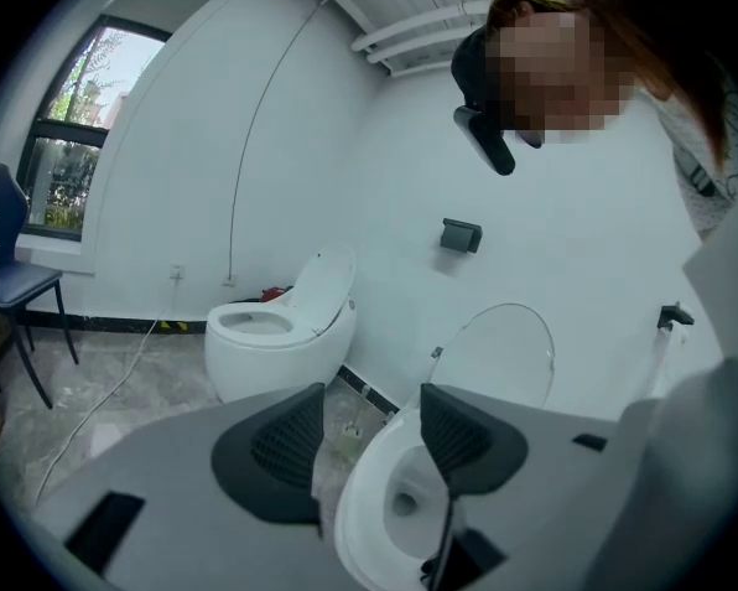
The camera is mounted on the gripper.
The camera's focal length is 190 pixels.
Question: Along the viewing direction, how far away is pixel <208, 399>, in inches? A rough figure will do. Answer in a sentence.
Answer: I'd say 24 in.

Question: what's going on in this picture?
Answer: a fisheye view past dark gripper jaws shows two white toilets with their lids up, a blue chair by a window, and a person with a blurred face leaning in at the top right.

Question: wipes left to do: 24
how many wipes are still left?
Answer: there are 24 wipes left to do.

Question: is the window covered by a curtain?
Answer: no, the window has no curtain over it.

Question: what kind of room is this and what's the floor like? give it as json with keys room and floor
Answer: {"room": "white-walled room with toilets", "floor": "grey, marble-look"}

